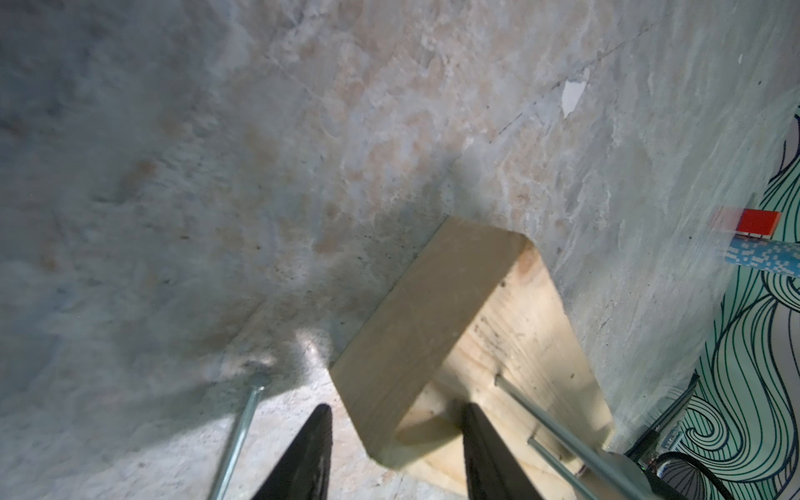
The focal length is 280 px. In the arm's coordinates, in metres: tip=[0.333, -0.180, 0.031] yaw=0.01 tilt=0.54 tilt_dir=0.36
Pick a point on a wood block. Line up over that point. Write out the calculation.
Wood block: at (471, 320)
Spot straight below the gripper: (395, 413)
Offset right in the image ≈ 0.019 m
Offset up in the image ≈ 0.034 m
Image right, in the arm's axes = (cos(yaw), sin(yaw)) = (cos(0.01), sin(0.01)) = (1.000, 0.010)
Image up, in the arm's axes = (-sin(yaw), cos(yaw)) = (-0.010, 1.000)
Move = offset right × image right + offset up × image up = 0.019 × (1.000, 0.010) + 0.034 × (-0.010, 1.000) = (0.019, 0.034) m
Target = tip + move = (0.333, -0.180) + (0.019, 0.034) = (0.352, -0.146) m
Length of the move = √(0.019² + 0.034²) = 0.039 m
Lined up before the move (within 0.02 m)? 0.039 ≥ 0.02, so no
